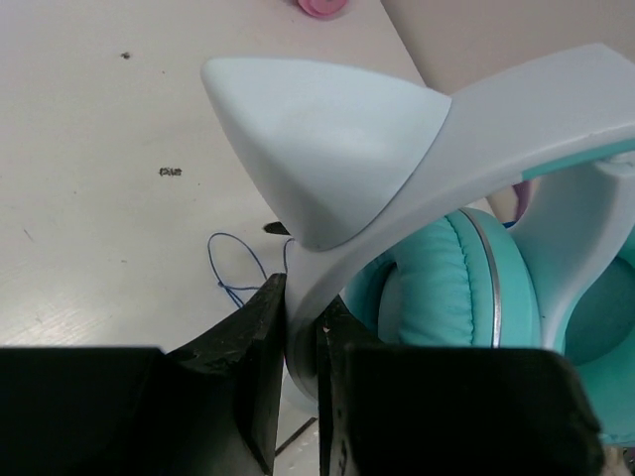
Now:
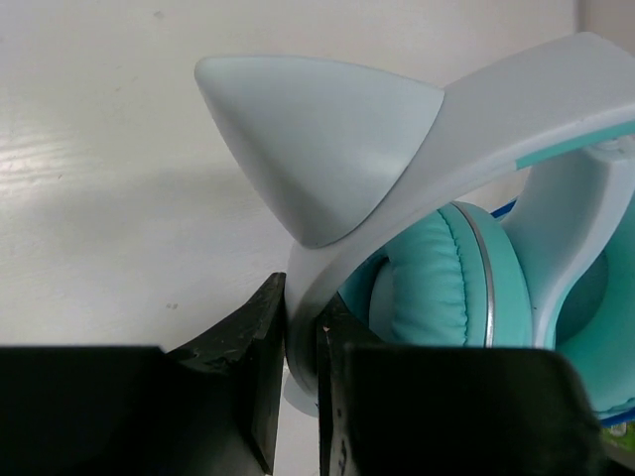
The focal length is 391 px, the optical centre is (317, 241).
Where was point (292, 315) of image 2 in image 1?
on the gripper
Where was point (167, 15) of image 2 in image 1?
[129, 258]
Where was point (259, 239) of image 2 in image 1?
hidden
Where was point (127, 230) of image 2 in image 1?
hidden
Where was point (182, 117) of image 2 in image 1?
[155, 315]
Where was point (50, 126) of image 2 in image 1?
hidden
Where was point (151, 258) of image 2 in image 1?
hidden
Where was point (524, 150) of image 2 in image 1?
moved
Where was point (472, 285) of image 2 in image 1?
moved
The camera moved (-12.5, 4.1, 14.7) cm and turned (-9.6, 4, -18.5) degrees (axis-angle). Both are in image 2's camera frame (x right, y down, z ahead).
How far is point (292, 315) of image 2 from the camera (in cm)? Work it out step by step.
Match in image 1: it moves with the camera, so can't triangulate
Depth: about 10.6 cm
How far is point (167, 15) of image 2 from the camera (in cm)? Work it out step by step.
Match in image 1: (129, 258)
Lens distortion: small
Corrected for the turn = (129, 258) rotated by (9.6, -4, 18.5) degrees = (106, 124)
Parallax in y = 124 - 15 = 109 px
Pixels from centre = 124 - 241 = -117 px
Depth = (focal length * move down - pixels from centre * move ahead) / parallax = (391 * 4.1 - (-117) * 14.7) / 109 = (1603.1 - (-1719.9)) / 109 = 3323 / 109 = 30.5 cm
